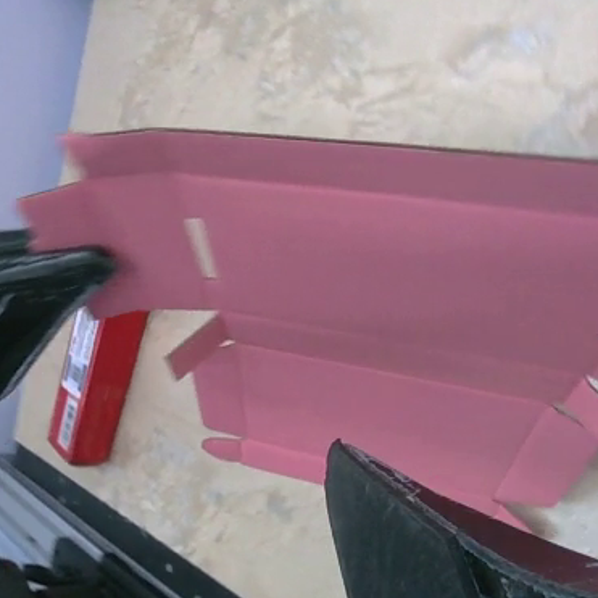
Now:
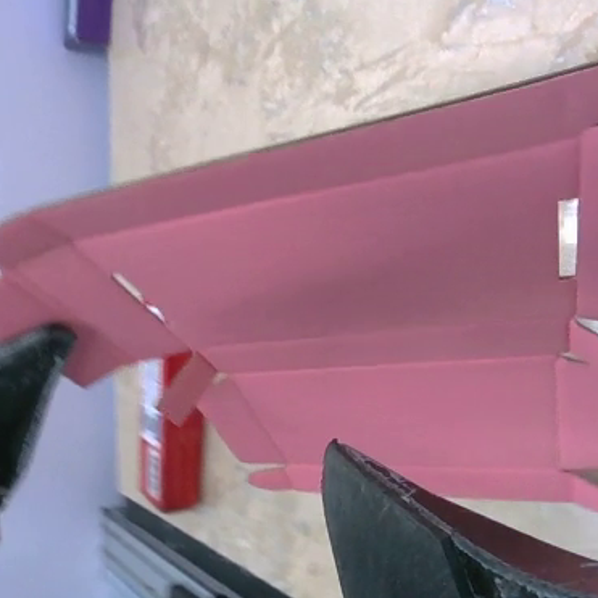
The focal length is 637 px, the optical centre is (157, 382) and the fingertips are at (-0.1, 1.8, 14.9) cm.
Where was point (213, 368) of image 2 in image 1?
[226, 334]
